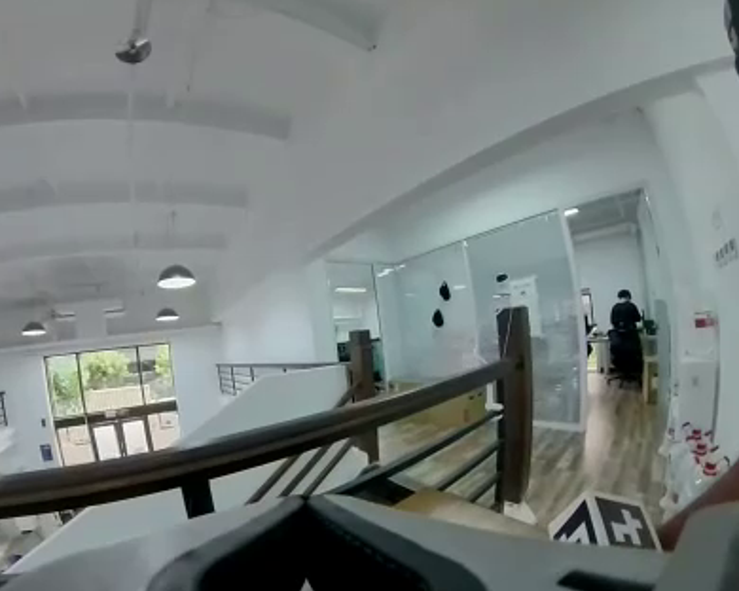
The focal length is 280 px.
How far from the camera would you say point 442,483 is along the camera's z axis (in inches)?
40.22

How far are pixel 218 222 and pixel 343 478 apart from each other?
4.56m

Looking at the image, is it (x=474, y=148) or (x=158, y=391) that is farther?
(x=158, y=391)

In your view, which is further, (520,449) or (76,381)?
(76,381)

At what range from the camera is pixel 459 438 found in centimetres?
109.5

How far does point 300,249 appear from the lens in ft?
11.20

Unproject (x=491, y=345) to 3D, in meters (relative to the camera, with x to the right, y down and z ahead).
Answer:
(1.669, 0.628, 3.854)

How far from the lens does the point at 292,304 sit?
12.904 feet

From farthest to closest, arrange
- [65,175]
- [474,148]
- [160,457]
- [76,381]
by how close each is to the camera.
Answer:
[76,381] → [65,175] → [474,148] → [160,457]

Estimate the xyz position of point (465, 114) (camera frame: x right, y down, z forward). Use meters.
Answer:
(0.675, -1.221, 1.875)

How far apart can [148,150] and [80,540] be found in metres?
4.07

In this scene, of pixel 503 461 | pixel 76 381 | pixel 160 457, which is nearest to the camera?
pixel 160 457

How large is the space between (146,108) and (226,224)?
2629 millimetres

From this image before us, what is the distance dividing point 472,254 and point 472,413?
7.013ft

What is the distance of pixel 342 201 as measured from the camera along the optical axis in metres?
2.84

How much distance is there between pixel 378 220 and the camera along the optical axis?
2.75 metres

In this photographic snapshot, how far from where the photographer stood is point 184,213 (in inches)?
159.99

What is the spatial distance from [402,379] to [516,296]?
7.300ft

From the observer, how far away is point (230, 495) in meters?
1.58

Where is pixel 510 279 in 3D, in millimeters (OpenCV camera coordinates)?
(1806, -245, 3704)

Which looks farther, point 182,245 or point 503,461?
point 182,245

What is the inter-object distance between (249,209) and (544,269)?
4.29 m

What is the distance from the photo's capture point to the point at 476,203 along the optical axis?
3.36 metres
